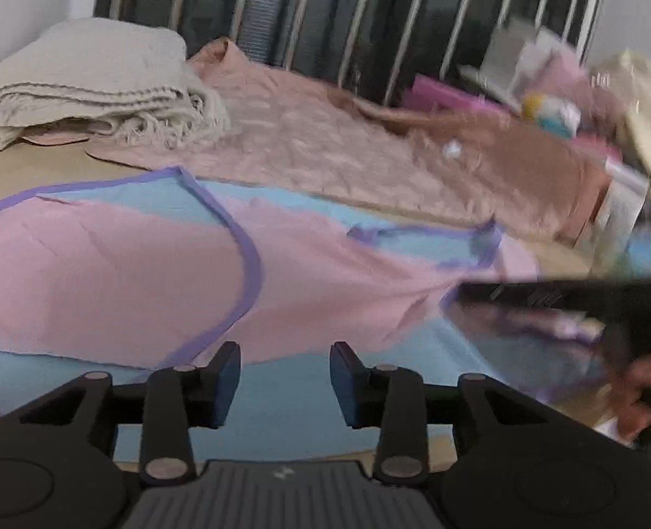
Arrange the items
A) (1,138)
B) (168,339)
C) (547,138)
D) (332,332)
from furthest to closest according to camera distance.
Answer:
(547,138) > (1,138) > (332,332) > (168,339)

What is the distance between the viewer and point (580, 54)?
980 mm

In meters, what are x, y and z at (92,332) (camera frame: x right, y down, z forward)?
(-0.124, 0.038, 0.188)

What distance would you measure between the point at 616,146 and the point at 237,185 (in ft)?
2.075

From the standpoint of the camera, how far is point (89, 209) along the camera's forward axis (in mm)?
286

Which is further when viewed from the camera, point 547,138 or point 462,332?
point 547,138

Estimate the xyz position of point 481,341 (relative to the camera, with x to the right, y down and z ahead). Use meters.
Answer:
(0.114, 0.056, 0.274)

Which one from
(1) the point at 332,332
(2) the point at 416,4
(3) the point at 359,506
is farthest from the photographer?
(2) the point at 416,4

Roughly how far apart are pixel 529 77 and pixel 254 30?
0.632 metres

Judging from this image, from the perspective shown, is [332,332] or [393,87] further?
[393,87]

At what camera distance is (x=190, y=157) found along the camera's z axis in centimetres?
39.8

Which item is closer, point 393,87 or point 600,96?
point 600,96

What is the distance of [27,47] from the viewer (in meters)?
0.360

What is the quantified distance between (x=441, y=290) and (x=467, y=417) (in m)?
0.245

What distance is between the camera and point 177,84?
0.406m

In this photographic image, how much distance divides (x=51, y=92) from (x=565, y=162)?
69.2cm

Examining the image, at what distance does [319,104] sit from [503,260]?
57.9 centimetres

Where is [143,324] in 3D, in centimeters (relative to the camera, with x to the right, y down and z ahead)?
(-10.1, 3.4, 20.7)

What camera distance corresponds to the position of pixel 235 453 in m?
0.161

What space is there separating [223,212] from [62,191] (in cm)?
14.9

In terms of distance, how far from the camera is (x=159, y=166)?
0.375 m

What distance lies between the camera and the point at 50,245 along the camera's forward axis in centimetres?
23.3

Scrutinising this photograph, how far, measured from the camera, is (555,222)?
0.540m
